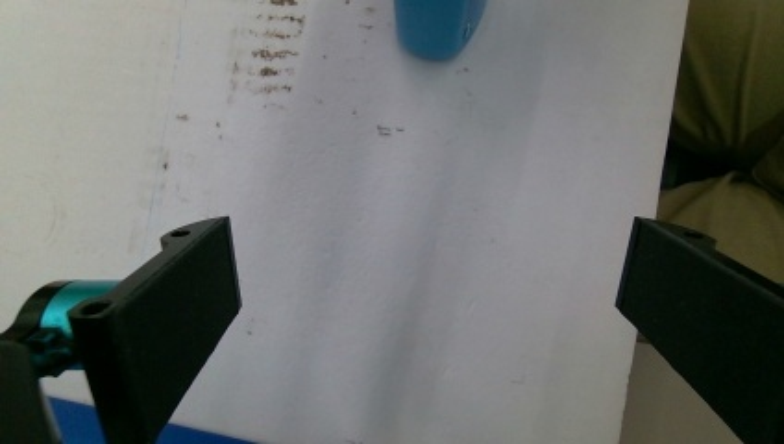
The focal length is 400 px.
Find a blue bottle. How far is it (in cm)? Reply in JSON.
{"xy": [437, 23], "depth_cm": 20.0}
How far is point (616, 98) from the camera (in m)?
0.232
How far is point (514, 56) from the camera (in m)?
0.237
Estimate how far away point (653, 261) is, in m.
0.088
